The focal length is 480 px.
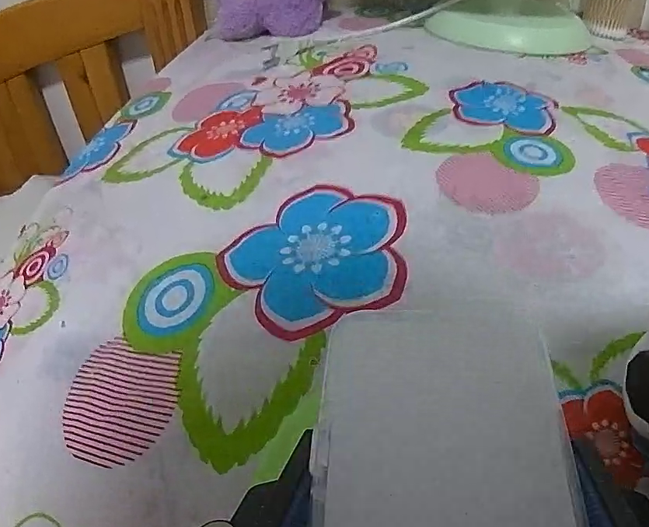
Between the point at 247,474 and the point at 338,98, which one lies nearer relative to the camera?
the point at 247,474

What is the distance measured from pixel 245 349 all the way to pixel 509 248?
11.8 centimetres

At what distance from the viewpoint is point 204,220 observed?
243 mm

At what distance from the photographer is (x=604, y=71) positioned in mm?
342

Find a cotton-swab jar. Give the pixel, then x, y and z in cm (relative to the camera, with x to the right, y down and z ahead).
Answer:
(611, 1), at (28.6, -30.1, 39.7)

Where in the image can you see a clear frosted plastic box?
(451, 476)

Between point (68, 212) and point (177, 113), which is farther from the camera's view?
point (177, 113)

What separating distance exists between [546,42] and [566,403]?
0.36 m

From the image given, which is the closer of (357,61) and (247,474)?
(247,474)

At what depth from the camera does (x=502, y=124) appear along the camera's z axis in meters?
0.28

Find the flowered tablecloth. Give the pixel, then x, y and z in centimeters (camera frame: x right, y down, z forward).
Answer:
(362, 165), at (1.9, -5.4, 25.8)

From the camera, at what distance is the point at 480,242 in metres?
0.20

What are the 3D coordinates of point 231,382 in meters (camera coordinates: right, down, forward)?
(-0.035, 0.042, 0.169)

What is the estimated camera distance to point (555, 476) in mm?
82

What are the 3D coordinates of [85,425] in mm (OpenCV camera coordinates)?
(-97, 58, 164)

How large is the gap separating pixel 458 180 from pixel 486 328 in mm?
140

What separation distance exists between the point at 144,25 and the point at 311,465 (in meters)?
0.60

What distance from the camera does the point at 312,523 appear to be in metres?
0.09

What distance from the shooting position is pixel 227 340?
18.4cm

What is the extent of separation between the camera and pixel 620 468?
11.9cm
